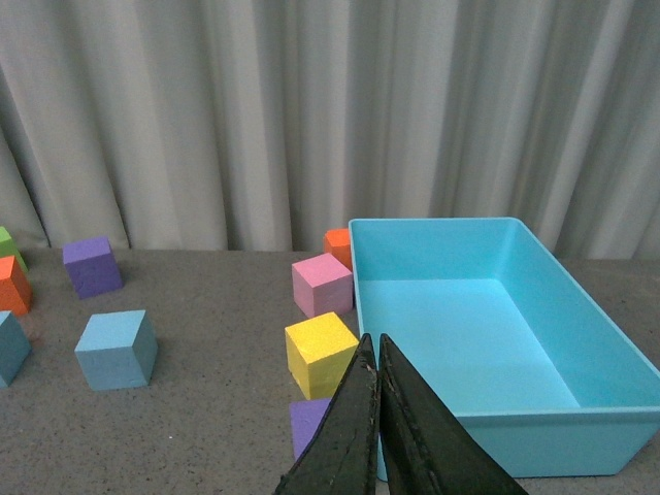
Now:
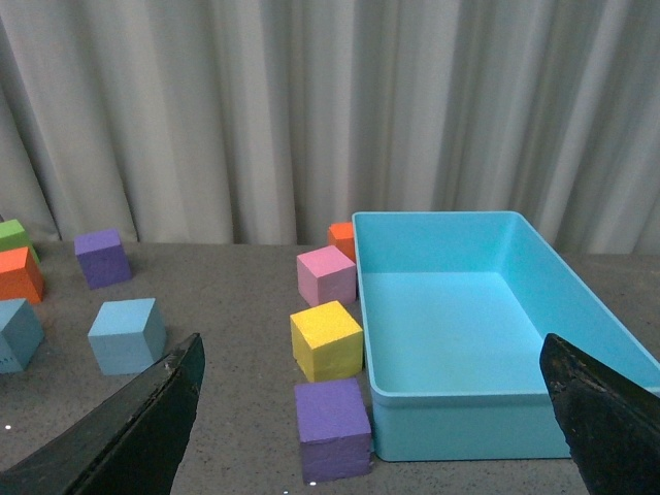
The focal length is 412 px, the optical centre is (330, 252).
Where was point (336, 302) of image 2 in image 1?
[333, 314]
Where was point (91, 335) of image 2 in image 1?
[78, 350]
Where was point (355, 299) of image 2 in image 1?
[351, 308]
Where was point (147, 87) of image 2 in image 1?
[137, 90]
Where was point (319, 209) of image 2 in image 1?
[314, 215]
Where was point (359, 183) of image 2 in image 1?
[355, 187]
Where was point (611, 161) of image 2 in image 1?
[611, 165]
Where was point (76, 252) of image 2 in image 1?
[65, 261]
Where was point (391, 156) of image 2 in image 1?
[388, 160]
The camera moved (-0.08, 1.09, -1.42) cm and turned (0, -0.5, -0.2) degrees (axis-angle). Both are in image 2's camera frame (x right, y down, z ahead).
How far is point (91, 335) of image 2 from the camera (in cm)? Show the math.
In image 1: (78, 350)
Lens distortion: small
With the camera's turn undone = (78, 350) rotated by (0, 0.5, 0.2) degrees = (83, 349)
Shift in y = 349 − 335 = 14 px
Pixels from centre = 349 − 252 = 97 px
Depth = (focal length × move down − pixels from centre × move ahead) / shift = (412 × 1.09 − 97 × (-1.42)) / 14 = (449.08 − (-137.74)) / 14 = 586.82 / 14 = 41.9 cm
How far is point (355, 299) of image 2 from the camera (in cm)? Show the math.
In image 1: (351, 308)
Lens distortion: small
With the camera's turn undone = (351, 308) rotated by (0, 0.5, 0.2) degrees = (354, 308)
Shift in y = 308 − 299 = 9 px, too small to triangulate
Estimated depth ≈ 57.2 cm
